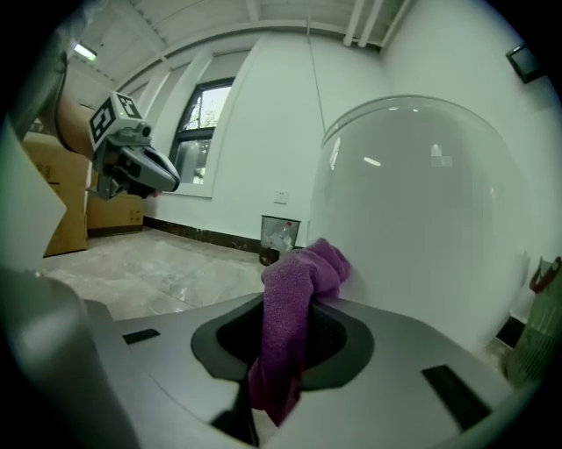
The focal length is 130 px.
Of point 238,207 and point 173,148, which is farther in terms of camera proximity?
point 173,148

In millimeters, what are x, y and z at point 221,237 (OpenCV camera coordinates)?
(-461, 84, 936)

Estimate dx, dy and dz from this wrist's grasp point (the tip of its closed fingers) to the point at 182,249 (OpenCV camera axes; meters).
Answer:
(-0.636, 0.097, 0.611)

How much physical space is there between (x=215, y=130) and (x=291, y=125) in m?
0.648

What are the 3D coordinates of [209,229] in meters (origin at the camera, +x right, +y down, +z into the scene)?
(-0.583, 0.026, 0.967)

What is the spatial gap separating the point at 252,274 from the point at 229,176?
736 millimetres

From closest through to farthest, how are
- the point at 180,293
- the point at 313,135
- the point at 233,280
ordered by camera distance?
the point at 180,293 → the point at 233,280 → the point at 313,135

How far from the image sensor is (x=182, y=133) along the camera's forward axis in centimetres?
119.7

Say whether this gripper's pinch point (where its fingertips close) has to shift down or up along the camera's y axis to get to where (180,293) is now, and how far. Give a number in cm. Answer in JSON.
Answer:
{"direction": "down", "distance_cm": 17.7}

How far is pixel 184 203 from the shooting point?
0.970m

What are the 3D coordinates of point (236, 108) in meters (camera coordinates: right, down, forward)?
(-0.405, -1.019, 0.889)

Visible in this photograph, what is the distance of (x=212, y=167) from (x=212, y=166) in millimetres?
19

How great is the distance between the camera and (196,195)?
95.8 cm

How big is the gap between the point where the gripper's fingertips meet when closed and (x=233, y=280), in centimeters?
50.6

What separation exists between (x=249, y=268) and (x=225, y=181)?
2.221 ft

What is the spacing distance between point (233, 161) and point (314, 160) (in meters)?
0.609

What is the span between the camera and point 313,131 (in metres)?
0.856

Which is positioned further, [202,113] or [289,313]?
[202,113]

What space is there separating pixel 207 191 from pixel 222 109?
2.563ft

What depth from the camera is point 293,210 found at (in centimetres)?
90.9

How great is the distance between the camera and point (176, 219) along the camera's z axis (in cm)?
98.6

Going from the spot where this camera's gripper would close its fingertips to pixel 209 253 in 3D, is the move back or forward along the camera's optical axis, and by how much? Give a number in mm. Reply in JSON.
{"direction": "forward", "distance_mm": 636}

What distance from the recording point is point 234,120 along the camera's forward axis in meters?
0.898

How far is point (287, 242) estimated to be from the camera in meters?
0.748

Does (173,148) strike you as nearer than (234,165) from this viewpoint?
No

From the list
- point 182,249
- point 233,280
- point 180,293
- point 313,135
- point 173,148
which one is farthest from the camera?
point 173,148

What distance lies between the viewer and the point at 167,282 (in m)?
0.382
